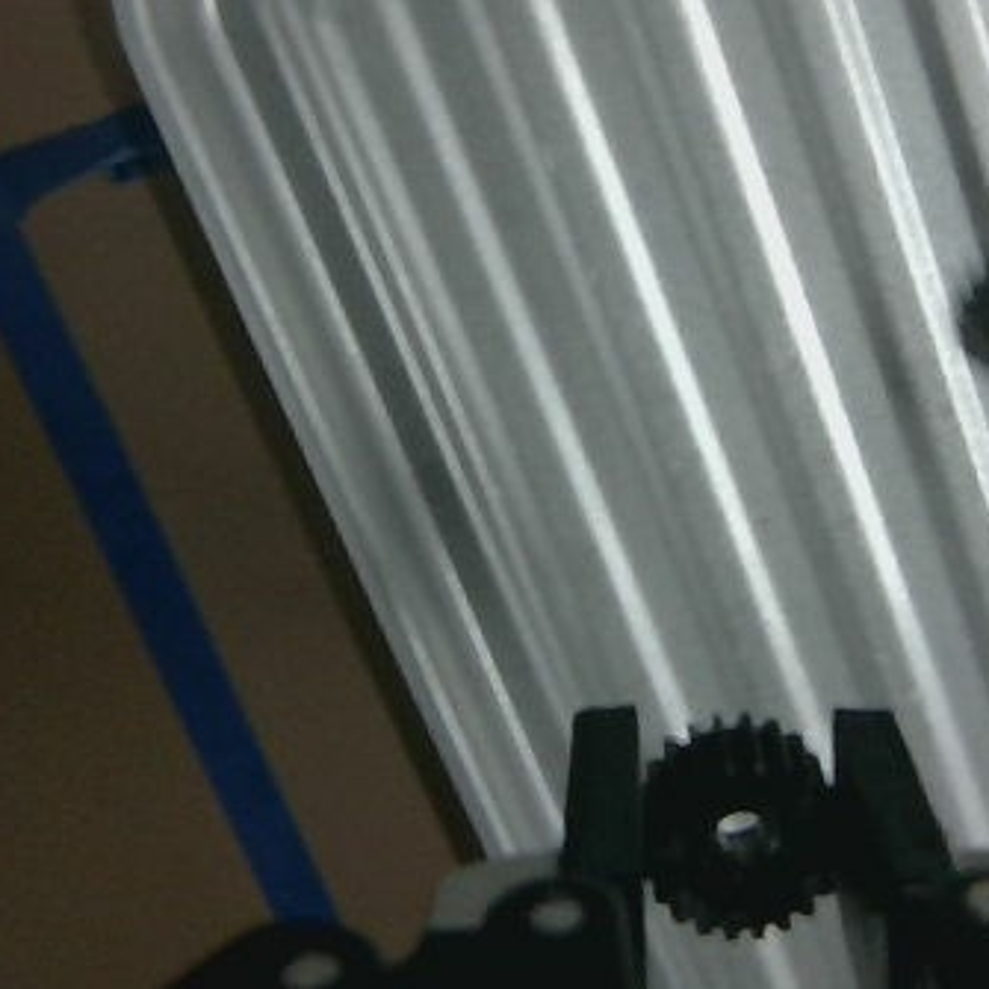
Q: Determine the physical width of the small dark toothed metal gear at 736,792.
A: Roughly 0.018 m
